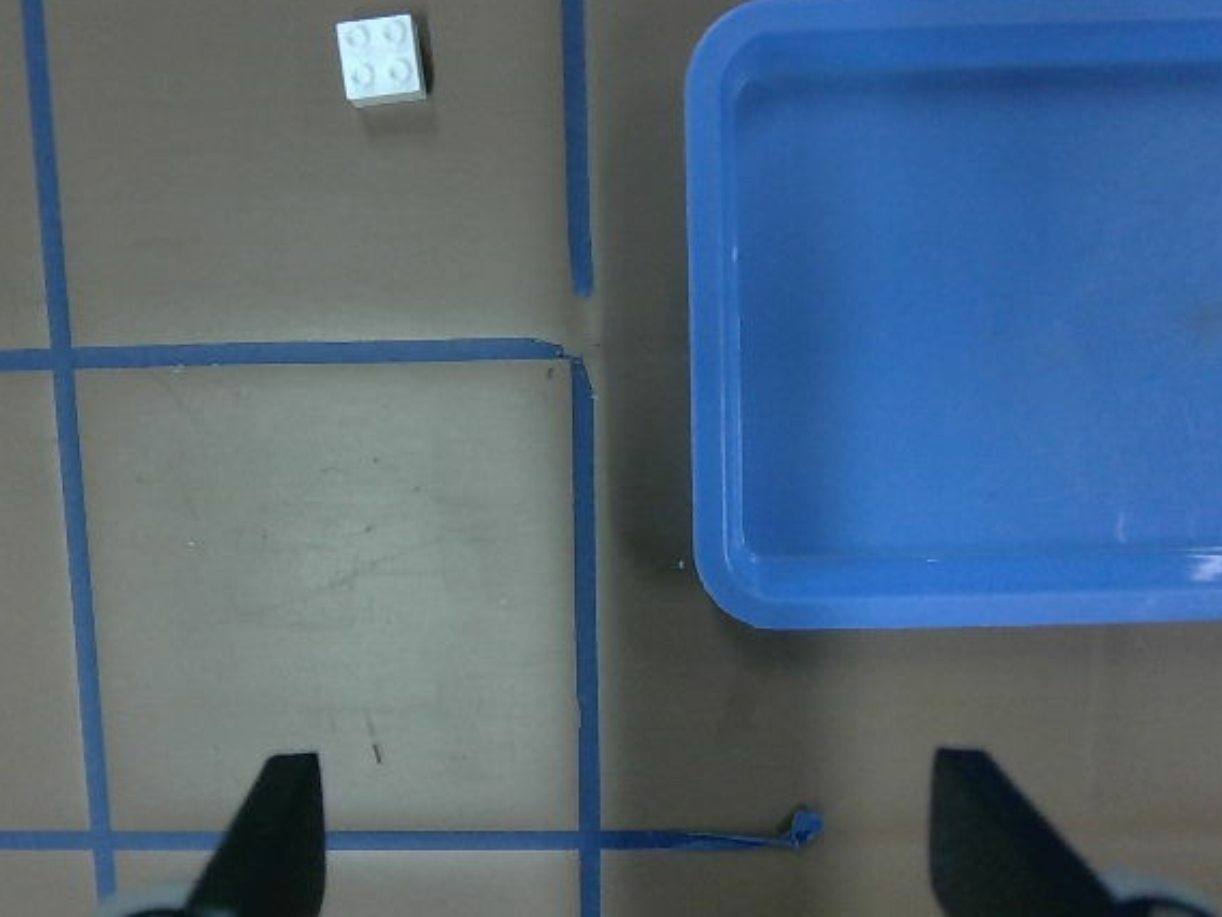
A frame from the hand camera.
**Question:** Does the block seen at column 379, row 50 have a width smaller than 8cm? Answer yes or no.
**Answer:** Yes

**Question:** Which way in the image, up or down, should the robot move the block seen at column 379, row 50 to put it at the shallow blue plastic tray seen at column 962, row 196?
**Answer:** Down

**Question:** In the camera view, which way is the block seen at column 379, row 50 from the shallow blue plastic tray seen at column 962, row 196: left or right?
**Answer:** Left

